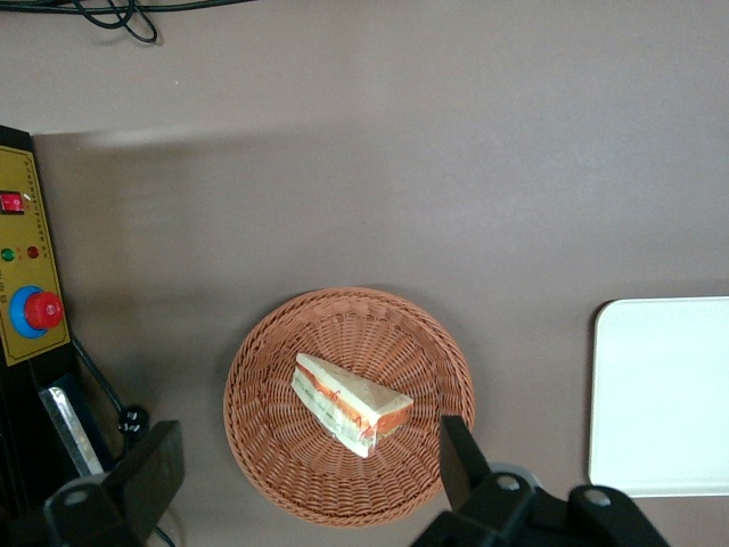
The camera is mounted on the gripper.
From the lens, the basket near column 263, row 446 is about 54 cm away.
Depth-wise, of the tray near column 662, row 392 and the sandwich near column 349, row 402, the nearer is the sandwich.
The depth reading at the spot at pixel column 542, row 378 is 56 cm.
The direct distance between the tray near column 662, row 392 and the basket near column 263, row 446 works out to 51 cm.
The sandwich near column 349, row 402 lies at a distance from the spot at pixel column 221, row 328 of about 21 cm.
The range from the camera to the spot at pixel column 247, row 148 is 53 cm.
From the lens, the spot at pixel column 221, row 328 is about 56 cm away.
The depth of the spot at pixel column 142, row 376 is 57 cm.
